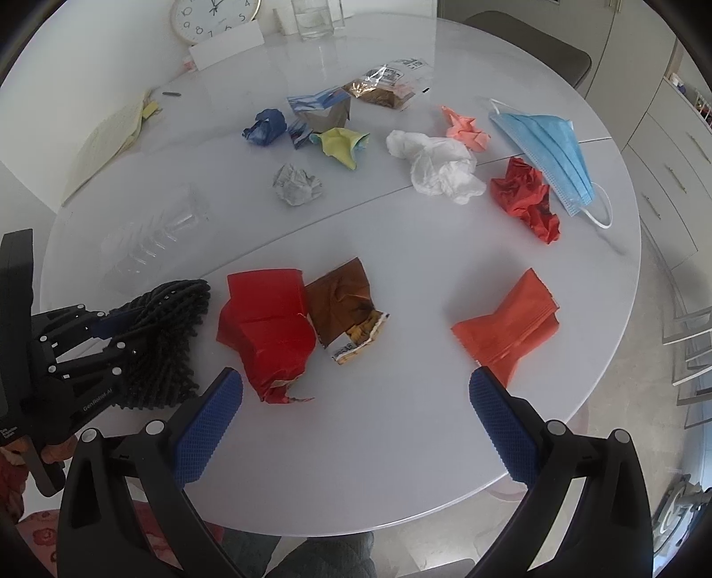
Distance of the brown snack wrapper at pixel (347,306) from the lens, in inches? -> It's about 6.8 in away.
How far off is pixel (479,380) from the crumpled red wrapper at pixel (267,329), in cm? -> ~11.5 cm
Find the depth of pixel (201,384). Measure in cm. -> The camera is 18.0 cm from pixel (201,384).
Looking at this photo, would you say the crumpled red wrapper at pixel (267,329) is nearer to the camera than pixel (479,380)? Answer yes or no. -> No
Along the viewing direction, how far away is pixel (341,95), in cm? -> Roughly 22.6 cm.
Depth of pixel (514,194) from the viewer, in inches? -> About 7.2 in from the camera.
